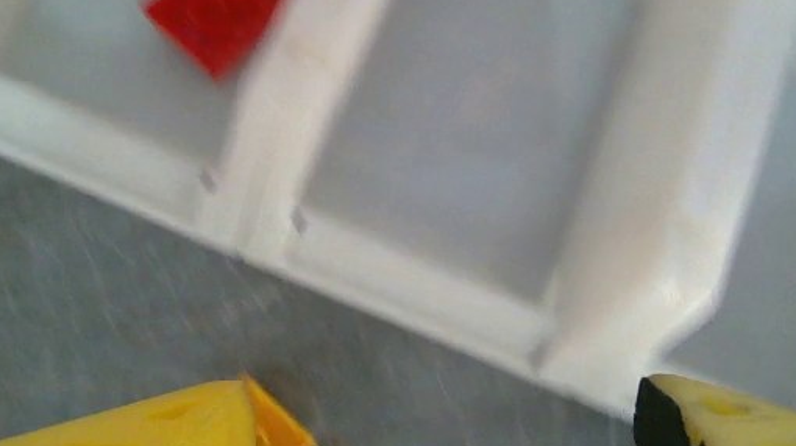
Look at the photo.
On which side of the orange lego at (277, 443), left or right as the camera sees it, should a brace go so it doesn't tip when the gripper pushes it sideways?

Left.

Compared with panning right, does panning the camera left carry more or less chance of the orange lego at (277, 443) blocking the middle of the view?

More.

